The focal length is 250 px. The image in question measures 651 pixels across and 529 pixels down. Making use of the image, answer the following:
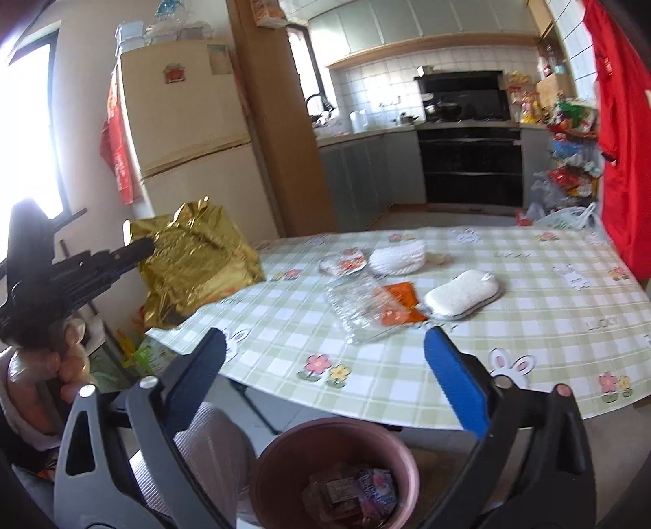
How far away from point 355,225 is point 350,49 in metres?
1.88

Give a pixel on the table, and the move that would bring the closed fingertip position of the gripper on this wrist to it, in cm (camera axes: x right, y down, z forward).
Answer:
[529,293], offset (37.9, 2.5, 22.3)

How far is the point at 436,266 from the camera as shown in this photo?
519mm

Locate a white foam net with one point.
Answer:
[397,254]

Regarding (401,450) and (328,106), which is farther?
(328,106)

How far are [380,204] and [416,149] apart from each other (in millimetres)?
597

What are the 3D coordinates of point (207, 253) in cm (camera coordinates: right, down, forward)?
(-11.1, -0.7, 21.6)

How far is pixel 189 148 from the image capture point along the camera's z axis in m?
0.71

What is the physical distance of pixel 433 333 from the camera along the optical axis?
0.339 feet

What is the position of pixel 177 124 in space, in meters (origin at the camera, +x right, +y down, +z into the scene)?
(-0.509, -0.464, 0.651)

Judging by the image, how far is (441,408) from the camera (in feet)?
0.80

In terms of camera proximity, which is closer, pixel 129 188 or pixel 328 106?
pixel 129 188

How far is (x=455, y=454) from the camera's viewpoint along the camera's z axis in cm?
47.8

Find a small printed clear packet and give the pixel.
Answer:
(344,261)

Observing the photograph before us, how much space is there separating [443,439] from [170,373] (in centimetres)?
78.5

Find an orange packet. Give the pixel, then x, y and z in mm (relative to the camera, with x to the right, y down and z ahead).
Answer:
(404, 300), at (141, 71, 435)

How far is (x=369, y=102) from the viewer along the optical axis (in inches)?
94.15

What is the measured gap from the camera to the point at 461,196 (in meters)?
1.91

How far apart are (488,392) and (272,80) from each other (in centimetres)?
119.5

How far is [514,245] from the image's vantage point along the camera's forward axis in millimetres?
503

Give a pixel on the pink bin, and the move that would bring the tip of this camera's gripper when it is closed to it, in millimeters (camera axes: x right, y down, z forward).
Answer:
[285, 456], offset (-76, 320, 220)

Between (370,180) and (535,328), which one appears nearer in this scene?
(535,328)
